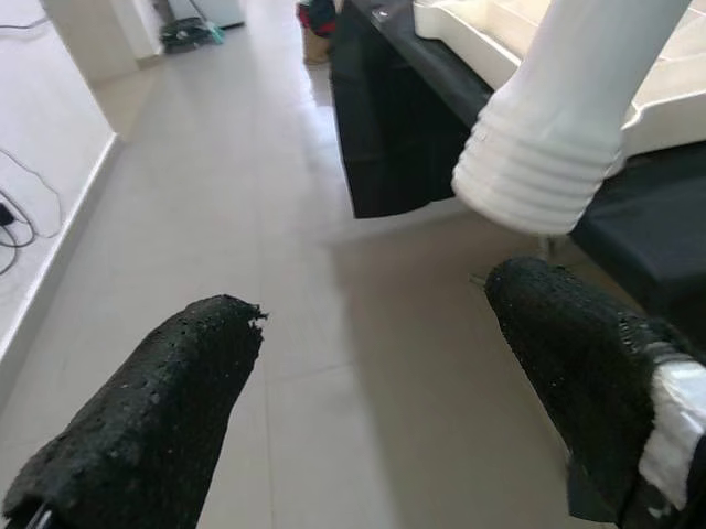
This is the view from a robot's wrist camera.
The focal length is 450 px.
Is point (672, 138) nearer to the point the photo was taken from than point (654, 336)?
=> no
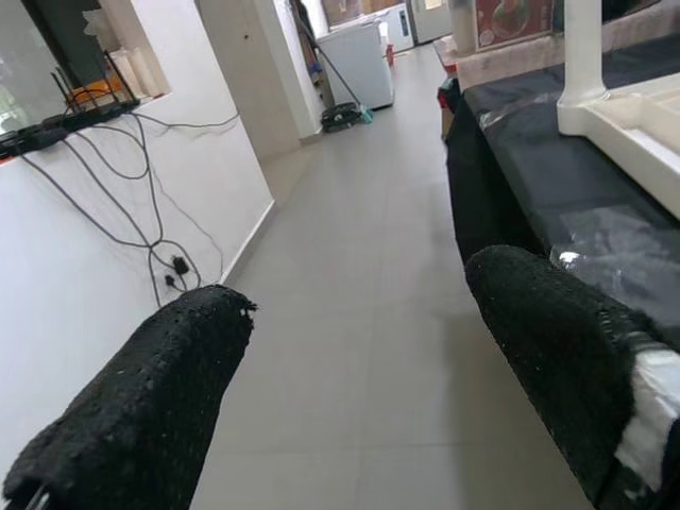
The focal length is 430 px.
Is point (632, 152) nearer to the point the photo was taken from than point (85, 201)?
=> yes
